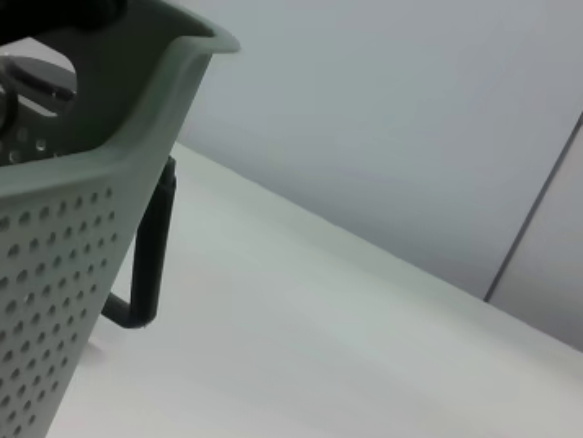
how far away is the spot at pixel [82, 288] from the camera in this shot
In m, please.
About 0.330 metres from the camera.
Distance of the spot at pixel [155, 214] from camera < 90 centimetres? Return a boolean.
True
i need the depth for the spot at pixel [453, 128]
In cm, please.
Around 95.3 centimetres.
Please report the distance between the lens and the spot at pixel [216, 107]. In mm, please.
Its depth is about 1012 millimetres.
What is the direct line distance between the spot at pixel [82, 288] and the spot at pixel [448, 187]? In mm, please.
Straight line: 674 millimetres.
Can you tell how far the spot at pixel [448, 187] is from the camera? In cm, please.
Its depth is about 96.5 centimetres.
